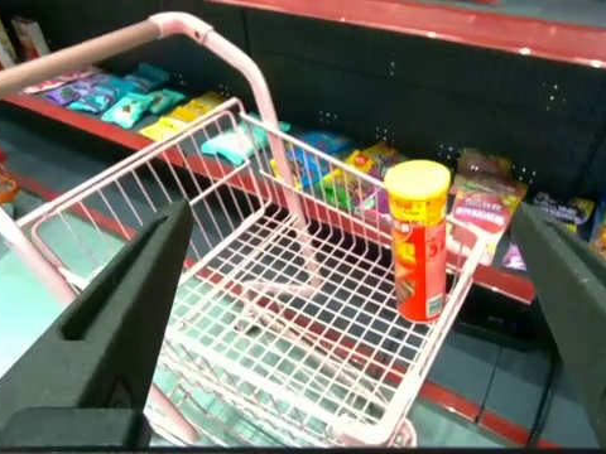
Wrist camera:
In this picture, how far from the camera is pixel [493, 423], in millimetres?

936 millimetres

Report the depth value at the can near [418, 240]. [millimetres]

461 millimetres

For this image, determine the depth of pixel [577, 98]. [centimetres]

75.6 centimetres

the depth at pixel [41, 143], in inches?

78.0 inches

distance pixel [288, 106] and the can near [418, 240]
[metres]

0.777 metres

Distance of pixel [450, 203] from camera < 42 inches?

yes

